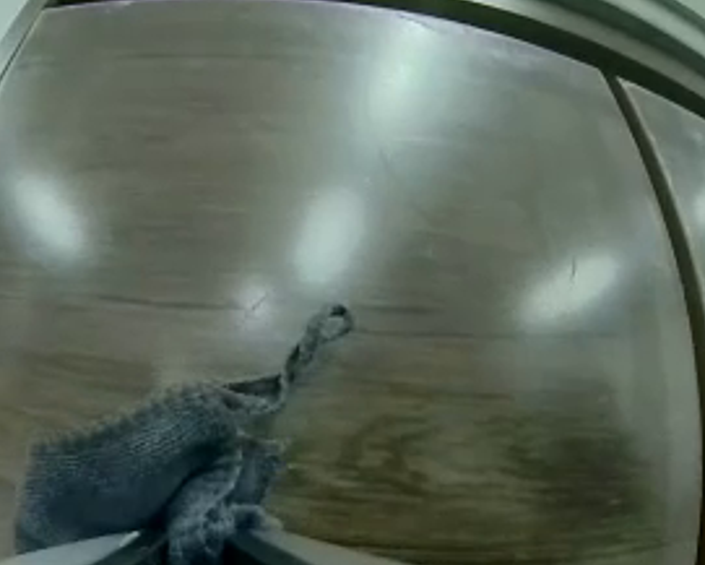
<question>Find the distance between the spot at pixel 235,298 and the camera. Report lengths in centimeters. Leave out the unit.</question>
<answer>13.0</answer>
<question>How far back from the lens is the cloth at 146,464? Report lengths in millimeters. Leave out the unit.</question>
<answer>84</answer>
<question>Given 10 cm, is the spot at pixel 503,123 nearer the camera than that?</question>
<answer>no</answer>
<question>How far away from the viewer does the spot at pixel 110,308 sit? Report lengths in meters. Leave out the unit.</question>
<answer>0.116</answer>
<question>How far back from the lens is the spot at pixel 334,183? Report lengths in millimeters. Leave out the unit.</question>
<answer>160</answer>
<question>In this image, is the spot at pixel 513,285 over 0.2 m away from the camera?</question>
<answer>no</answer>
